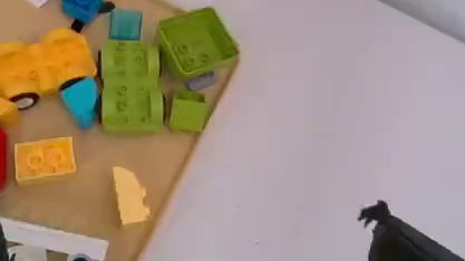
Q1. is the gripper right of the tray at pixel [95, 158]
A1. Yes.

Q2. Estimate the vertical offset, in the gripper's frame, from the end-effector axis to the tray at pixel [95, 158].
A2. Down: 16.4 centimeters.

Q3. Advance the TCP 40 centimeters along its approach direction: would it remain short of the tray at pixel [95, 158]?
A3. No.

